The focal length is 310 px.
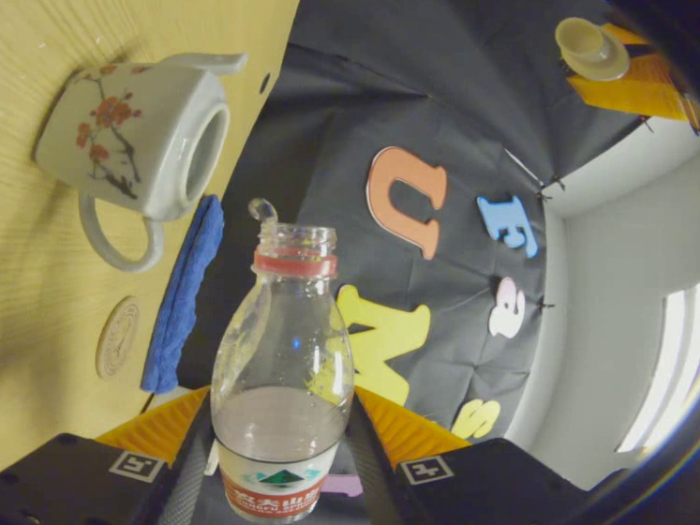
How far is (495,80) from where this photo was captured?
75.6cm

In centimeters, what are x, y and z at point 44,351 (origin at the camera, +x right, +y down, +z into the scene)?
(-15.6, 5.7, 8.9)

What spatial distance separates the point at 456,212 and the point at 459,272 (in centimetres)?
23.4

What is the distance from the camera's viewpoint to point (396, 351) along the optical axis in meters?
0.786

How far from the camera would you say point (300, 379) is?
0.101 m

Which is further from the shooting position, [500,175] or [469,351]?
[500,175]

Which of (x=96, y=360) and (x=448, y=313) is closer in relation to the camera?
(x=96, y=360)

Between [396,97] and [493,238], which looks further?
[493,238]

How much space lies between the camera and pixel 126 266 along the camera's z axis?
0.288 ft

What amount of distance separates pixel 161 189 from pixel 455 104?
1.238 metres

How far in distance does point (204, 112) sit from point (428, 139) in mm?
1056

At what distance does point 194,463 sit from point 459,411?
41.77 inches

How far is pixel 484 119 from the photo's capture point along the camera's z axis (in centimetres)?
103.3

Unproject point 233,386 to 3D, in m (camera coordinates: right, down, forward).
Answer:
(-0.042, 0.054, 0.099)

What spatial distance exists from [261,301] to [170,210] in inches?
2.00

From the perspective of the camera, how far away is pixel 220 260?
2.038 ft

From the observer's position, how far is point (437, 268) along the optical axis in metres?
0.904

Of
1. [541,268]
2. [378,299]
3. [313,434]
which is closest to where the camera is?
[313,434]

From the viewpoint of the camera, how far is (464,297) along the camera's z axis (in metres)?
0.950

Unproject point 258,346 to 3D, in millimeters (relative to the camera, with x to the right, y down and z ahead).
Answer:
(-32, 35, 102)

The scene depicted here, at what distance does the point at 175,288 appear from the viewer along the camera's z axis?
1.149 feet

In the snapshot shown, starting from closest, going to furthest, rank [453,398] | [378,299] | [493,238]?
[378,299], [453,398], [493,238]

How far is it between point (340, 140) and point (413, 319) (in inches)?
23.86
